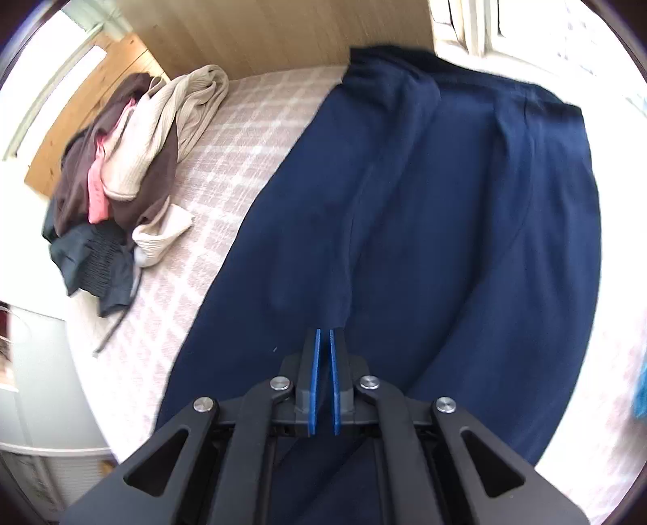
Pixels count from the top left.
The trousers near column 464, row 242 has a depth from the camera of 15.2 centimetres.
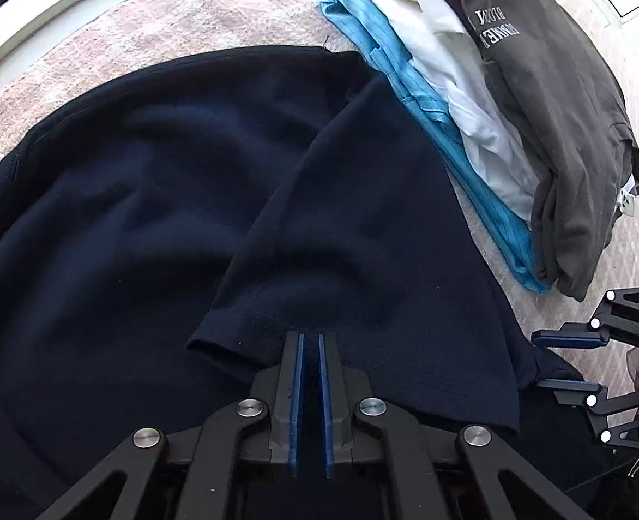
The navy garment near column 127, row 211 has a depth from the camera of 13.5 centimetres.
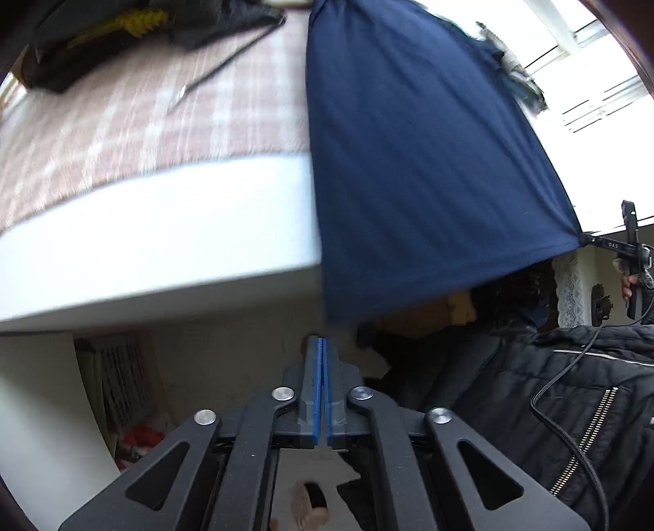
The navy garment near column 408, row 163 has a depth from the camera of 16.8 centimetres.
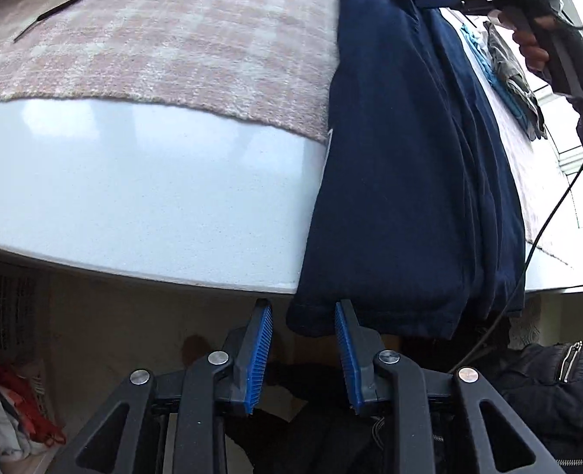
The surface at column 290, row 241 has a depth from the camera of 11.9 centimetres.
